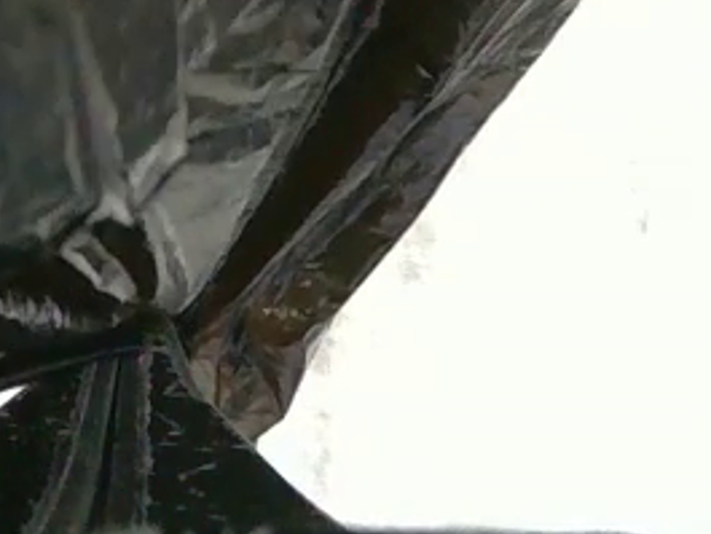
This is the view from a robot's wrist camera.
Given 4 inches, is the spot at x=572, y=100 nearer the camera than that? nope
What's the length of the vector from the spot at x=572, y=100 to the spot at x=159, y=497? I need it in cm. approx. 17.4 centimetres
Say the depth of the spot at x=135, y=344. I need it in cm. approx. 12.5 centimetres
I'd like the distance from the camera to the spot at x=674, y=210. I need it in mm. approx. 233 millimetres
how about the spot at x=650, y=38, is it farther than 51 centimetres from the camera nope
